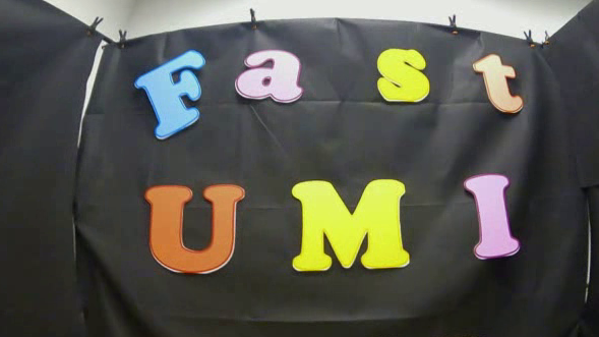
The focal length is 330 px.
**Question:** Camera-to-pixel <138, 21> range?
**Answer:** 162.5 cm.

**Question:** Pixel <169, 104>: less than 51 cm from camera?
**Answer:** No.

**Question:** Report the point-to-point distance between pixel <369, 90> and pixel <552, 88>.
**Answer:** 78.2 cm.

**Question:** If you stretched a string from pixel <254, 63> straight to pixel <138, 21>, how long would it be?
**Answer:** 113.1 cm.

